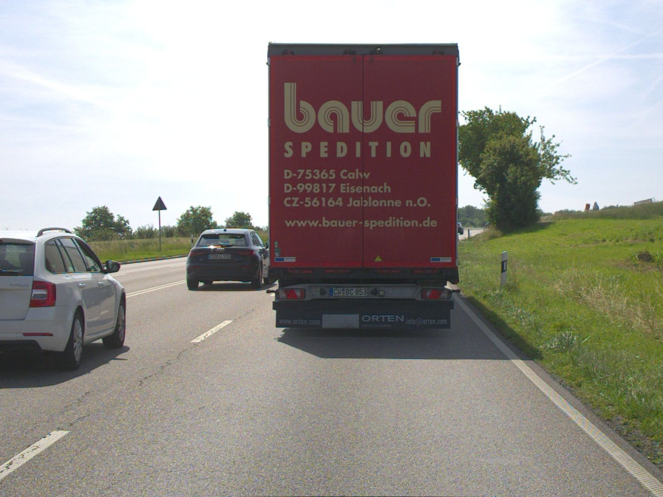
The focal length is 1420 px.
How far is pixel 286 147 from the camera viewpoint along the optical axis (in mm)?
18427

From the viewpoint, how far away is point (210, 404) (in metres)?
12.0

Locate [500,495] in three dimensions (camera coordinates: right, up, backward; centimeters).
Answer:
(96, -139, -803)

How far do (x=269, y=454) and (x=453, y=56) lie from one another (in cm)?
1005

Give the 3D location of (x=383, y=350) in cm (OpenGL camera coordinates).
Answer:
(62, -123, -1726)

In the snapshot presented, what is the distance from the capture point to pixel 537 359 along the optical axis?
16.2m

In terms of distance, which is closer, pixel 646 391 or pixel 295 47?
pixel 646 391

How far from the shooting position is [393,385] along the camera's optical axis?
1346 centimetres

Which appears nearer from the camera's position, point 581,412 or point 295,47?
point 581,412

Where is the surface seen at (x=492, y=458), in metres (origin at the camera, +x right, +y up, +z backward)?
(1.05, -1.36, -9.24)

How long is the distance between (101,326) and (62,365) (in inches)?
74.1

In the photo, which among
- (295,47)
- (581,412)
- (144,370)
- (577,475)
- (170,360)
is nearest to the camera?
(577,475)

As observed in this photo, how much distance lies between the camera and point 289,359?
16008 millimetres

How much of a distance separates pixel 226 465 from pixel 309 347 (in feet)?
28.5

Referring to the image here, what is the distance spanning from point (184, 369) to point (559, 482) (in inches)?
277

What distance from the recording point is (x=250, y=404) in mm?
12086

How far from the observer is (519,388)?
13.3 m

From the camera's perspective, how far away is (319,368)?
1504cm

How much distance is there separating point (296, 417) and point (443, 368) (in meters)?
4.18

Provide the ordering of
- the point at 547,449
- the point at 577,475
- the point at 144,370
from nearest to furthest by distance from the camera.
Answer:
the point at 577,475 < the point at 547,449 < the point at 144,370

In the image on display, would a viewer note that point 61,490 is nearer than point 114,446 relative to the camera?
Yes

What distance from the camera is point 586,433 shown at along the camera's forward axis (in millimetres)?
10430

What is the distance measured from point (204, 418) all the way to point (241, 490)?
120 inches
